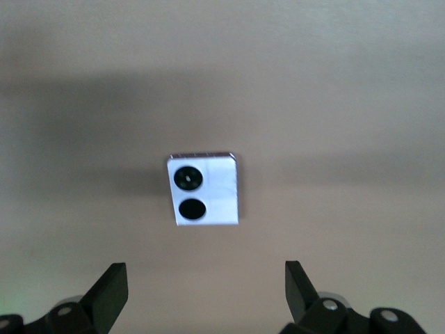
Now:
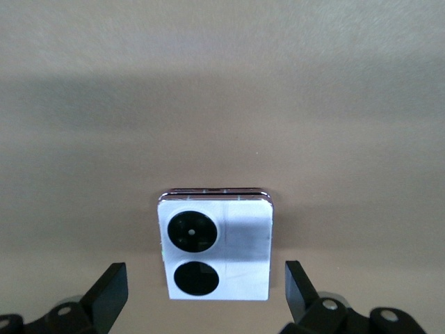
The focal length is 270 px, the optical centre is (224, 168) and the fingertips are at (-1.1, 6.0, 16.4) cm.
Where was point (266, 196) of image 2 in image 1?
[232, 156]
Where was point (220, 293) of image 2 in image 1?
[207, 219]
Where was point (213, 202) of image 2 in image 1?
[200, 160]
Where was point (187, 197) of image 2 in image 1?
[184, 158]
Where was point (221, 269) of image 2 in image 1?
[207, 202]
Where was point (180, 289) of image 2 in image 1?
[183, 217]
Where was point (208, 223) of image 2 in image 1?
[197, 173]
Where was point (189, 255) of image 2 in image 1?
[187, 194]
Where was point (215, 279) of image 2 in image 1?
[204, 209]
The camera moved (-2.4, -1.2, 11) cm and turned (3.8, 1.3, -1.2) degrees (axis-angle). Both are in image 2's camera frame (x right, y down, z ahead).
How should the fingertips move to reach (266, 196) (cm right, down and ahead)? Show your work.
In image 1: (232, 156)
Lens distortion: small
Corrected for the turn = (232, 156) rotated by (-3.8, -1.3, 1.2) degrees = (226, 174)
Parallax in x = 226 − 266 = -40 px
Pixels from centre = 226 − 224 = 2 px
Depth = (focal length × move right − pixels from centre × move ahead) ÷ parallax = (270 × (-2.4) − 2 × 11) ÷ (-40) = (-648 − 22) ÷ (-40) = -670 ÷ (-40) = 16.8 cm
Right of the camera = (x − centre x) × depth ÷ focal length = (266 − 224) × 16.8 ÷ 270 = 2.6 cm
Down from the camera = (y − centre y) × depth ÷ focal length = (196 − 168) × 16.8 ÷ 270 = 1.7 cm
From the fingertips = (right, down, depth) − fingertips = (2.6, 1.7, 16.8) − (-1.1, 6.0, 16.4) = (3.7, -4.3, 0.4) cm
Between the fingers? no
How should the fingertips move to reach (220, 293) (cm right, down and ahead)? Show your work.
In image 1: (207, 219)
Lens distortion: small
Corrected for the turn = (207, 219) rotated by (-3.8, -1.3, 1.2) degrees = (199, 237)
Parallax in y = 237 − 293 = -56 px
Pixels from centre = 237 − 168 = 69 px
Depth = (focal length × move down − pixels from centre × move ahead) ÷ parallax = (270 × (-1.2) − 69 × 11) ÷ (-56) = (-324 − 759) ÷ (-56) = -1083 ÷ (-56) = 19.3 cm
Right of the camera = (x − centre x) × depth ÷ focal length = (220 − 224) × 19.3 ÷ 270 = -0.3 cm
Down from the camera = (y − centre y) × depth ÷ focal length = (293 − 168) × 19.3 ÷ 270 = 8.9 cm
From the fingertips = (right, down, depth) − fingertips = (-0.3, 8.9, 19.3) − (-1.1, 6.0, 16.4) = (0.8, 2.9, 2.9) cm
Between the fingers? no
